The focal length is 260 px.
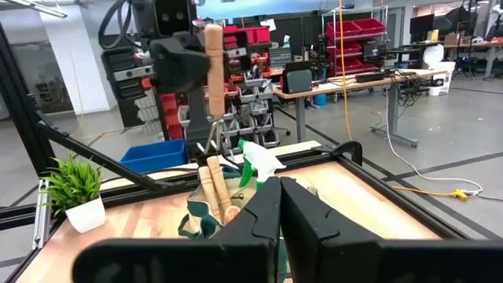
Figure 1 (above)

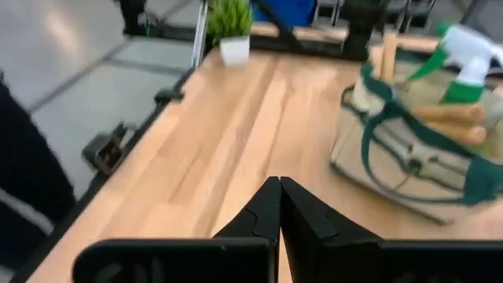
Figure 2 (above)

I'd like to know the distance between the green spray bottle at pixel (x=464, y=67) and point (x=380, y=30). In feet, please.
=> approximately 1.2 feet
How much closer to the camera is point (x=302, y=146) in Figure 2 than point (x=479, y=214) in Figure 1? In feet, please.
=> 4.0 feet
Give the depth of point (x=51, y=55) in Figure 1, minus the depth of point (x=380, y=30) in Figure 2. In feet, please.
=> 13.6 feet
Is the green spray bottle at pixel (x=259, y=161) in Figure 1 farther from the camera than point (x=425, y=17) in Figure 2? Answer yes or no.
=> no
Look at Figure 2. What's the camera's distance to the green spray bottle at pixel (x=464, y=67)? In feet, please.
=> approximately 0.9 feet
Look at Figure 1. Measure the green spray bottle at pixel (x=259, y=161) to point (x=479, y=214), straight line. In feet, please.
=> approximately 6.6 feet
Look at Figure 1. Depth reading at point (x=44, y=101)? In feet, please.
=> approximately 16.1 feet
